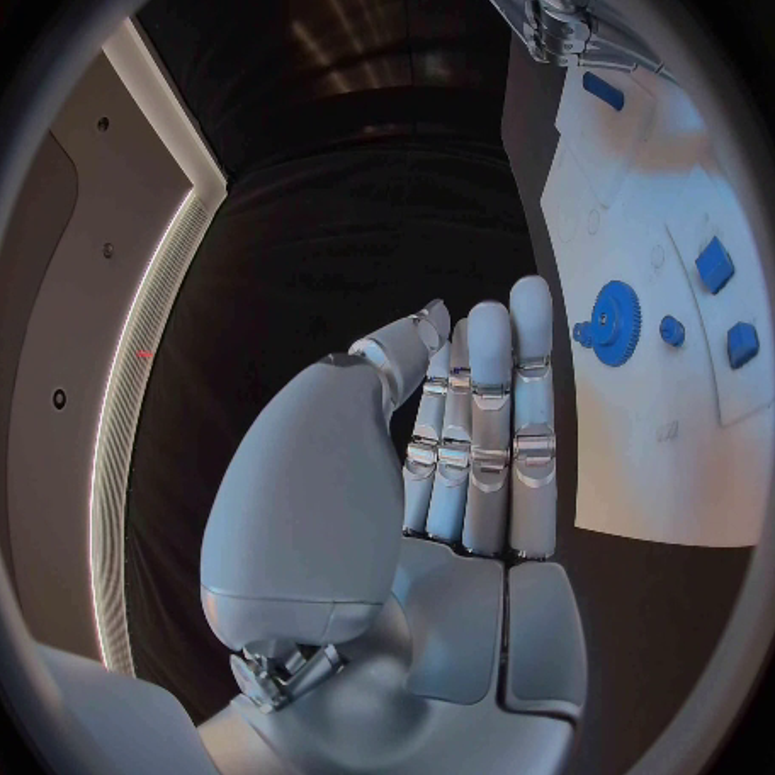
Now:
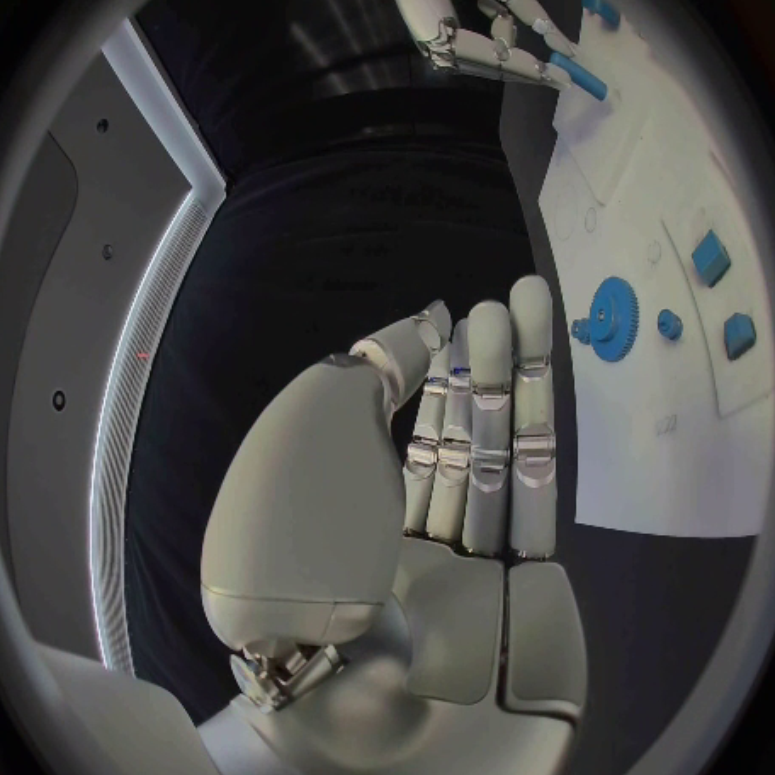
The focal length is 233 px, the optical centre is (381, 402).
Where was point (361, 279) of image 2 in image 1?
[361, 279]
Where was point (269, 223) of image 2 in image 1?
[270, 222]
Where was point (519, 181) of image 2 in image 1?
[520, 181]
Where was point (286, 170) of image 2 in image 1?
[287, 169]
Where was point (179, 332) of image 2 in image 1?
[179, 330]
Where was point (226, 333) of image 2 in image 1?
[227, 332]
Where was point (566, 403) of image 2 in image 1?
[567, 406]
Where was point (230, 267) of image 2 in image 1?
[230, 266]
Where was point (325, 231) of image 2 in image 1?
[326, 231]
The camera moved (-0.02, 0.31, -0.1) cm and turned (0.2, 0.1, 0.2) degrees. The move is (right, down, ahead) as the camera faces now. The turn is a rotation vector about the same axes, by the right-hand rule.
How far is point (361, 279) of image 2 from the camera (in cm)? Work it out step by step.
In image 1: (361, 279)
Lens distortion: too large to triangulate
Depth ≈ 79.2 cm
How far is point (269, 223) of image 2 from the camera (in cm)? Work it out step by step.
In image 1: (270, 222)
Lens distortion: too large to triangulate
Depth ≈ 96.3 cm
